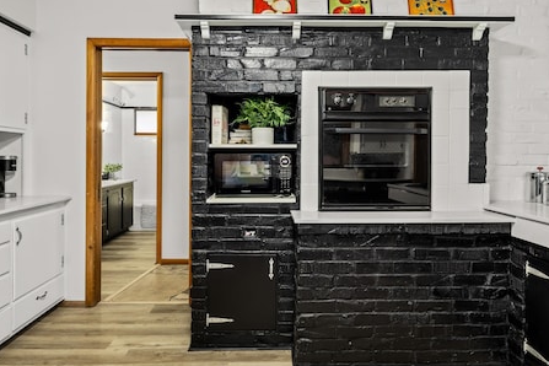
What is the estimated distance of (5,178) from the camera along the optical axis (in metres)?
3.82

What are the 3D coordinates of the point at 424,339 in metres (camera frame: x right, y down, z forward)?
(0.86, 0.90, 2.82)

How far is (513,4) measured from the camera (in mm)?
3336

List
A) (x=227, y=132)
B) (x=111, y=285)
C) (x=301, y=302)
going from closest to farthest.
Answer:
(x=301, y=302)
(x=227, y=132)
(x=111, y=285)

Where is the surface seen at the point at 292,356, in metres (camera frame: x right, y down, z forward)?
(0.11, 1.05, 2.96)

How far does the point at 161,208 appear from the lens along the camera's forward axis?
5.32 m

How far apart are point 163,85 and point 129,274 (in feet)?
6.92

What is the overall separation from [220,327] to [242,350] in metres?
0.20

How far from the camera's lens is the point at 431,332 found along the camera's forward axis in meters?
2.82

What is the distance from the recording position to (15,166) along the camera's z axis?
3.73 metres

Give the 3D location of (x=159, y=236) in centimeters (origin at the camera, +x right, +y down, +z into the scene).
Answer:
(-128, 59, 533)

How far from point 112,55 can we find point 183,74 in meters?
0.87

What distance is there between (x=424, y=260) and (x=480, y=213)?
0.54 m

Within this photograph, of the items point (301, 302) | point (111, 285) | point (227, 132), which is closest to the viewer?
point (301, 302)

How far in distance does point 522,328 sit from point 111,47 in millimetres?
3512

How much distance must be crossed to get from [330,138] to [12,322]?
94.0 inches

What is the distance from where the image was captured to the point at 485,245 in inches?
110

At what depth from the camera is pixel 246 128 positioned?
3.33m

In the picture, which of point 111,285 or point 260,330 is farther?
point 111,285

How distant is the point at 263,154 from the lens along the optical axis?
10.6ft

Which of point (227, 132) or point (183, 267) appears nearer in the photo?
point (227, 132)

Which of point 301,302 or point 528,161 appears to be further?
point 528,161

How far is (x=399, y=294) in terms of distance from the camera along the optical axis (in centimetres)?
281
